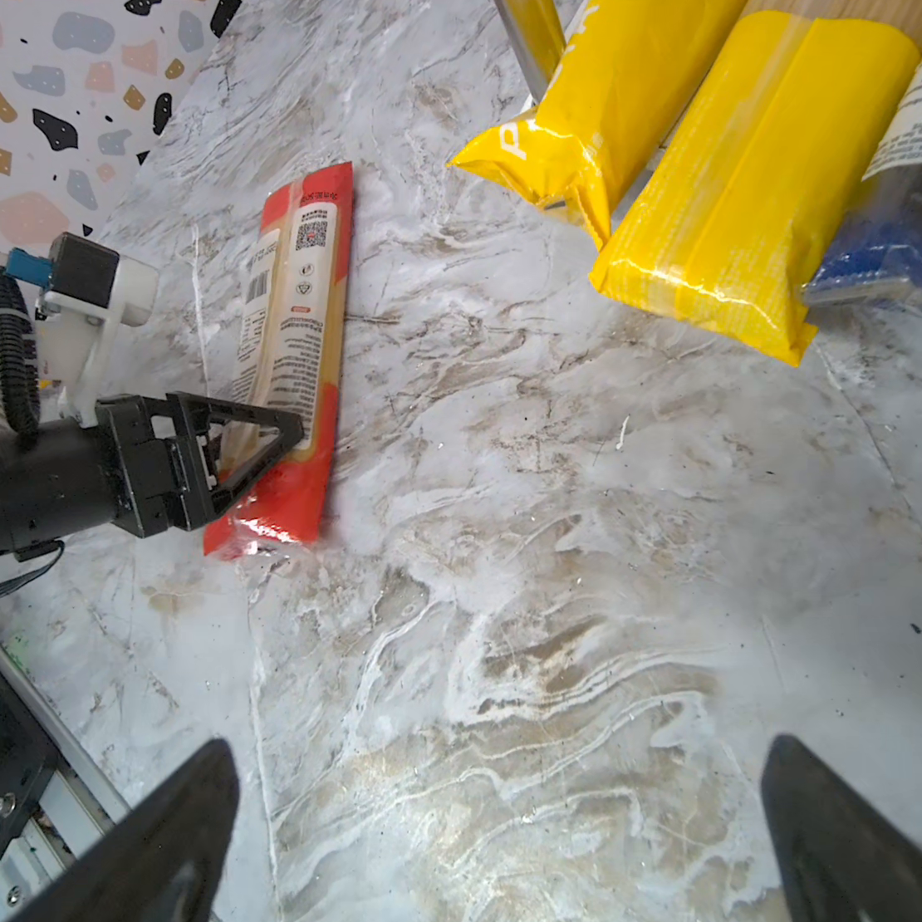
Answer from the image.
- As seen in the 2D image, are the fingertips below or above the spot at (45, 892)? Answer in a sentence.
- In the 2D image, the fingertips are above the spot at (45, 892).
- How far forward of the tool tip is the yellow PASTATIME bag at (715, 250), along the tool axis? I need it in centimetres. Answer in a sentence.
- The yellow PASTATIME bag at (715, 250) lies ahead of the gripper tips, along the gripper axis, by 15.9 cm.
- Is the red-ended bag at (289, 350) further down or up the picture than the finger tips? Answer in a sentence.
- In the picture, the red-ended bag at (289, 350) appears further up.
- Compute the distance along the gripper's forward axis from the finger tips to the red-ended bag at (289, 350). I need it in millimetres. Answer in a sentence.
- Depth-wise, along the approach, the red-ended bag at (289, 350) lies in front of the fingers by 316 mm.
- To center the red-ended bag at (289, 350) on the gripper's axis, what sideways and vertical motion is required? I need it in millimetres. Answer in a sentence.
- To line the gripper up with the red-ended bag at (289, 350) in its own frame, it should move 143 mm to the left and 32 mm down.
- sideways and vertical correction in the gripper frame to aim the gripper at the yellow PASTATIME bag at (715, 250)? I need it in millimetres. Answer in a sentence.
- The alignment correction needed for the yellow PASTATIME bag at (715, 250) in the tool frame is 84 mm to the right and 54 mm up.
